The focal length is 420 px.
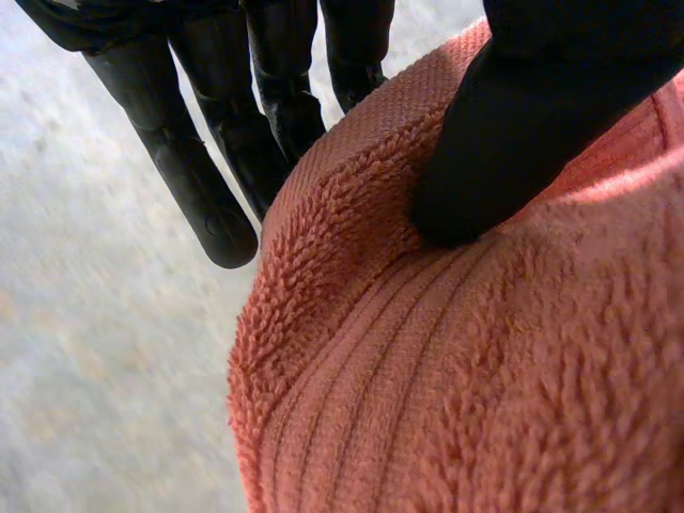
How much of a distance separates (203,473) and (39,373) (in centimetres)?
27.9

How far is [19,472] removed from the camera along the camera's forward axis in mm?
567

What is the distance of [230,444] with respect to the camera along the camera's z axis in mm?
639

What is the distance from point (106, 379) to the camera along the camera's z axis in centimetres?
61.7

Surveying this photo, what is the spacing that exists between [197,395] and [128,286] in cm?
20.1

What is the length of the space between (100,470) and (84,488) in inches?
1.11

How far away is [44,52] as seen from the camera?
705 mm

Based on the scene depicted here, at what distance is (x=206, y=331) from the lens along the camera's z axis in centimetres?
66.8

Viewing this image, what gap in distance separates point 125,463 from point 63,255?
324 mm

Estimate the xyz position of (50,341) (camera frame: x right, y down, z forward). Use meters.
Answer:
(-0.430, 0.120, 0.611)

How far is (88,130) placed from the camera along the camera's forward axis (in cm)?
69.3

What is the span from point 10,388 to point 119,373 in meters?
0.139

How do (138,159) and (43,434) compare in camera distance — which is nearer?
(43,434)

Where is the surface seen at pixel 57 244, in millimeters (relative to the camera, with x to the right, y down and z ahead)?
(-442, -25, 643)

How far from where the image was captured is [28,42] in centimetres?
70.0

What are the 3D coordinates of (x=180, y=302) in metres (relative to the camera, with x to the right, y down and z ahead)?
(-0.260, 0.068, 0.668)

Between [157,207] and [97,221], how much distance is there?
0.092 m

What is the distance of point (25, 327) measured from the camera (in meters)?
0.607

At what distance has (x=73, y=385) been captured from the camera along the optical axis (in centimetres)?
60.5
